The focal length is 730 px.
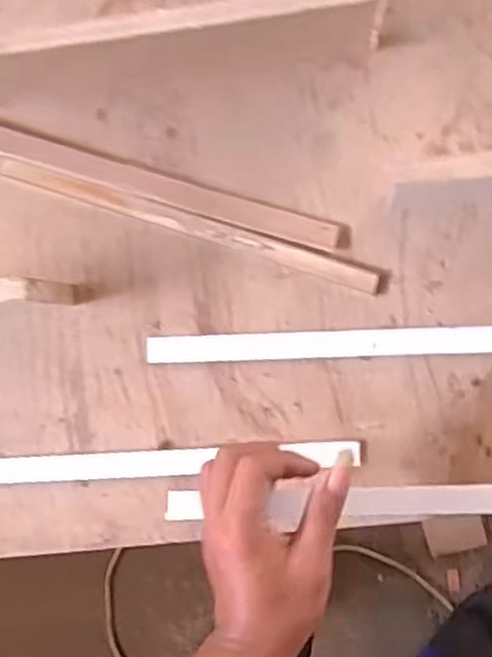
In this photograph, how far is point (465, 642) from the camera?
4.022ft

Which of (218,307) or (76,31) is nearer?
(76,31)

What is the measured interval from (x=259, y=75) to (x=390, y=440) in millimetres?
303

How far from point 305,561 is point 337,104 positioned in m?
0.35

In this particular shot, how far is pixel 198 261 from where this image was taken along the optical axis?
0.59 metres

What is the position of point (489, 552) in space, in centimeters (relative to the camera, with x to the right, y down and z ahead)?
(42.6, 39.1, 122.8)

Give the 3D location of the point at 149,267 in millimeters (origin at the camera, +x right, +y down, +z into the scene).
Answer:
(-75, -48, 591)

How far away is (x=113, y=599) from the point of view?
131.5 centimetres

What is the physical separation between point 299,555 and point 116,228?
30.3 centimetres

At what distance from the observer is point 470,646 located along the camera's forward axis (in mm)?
1222

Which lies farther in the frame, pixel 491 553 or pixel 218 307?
pixel 491 553

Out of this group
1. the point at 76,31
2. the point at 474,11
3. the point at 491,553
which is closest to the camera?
the point at 76,31

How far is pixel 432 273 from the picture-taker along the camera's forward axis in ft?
1.85

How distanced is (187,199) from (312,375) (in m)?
0.17

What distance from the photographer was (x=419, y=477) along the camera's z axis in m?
0.56

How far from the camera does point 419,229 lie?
22.23 inches

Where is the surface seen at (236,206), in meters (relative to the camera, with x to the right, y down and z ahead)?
(-0.006, -0.096, 0.586)

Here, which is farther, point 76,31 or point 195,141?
point 195,141

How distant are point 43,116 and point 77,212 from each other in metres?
0.08

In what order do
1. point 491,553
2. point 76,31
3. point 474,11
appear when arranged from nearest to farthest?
point 76,31 < point 474,11 < point 491,553

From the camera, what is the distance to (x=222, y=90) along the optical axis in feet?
1.92

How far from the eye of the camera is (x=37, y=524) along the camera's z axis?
0.60m

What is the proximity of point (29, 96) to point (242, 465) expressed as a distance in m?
0.35
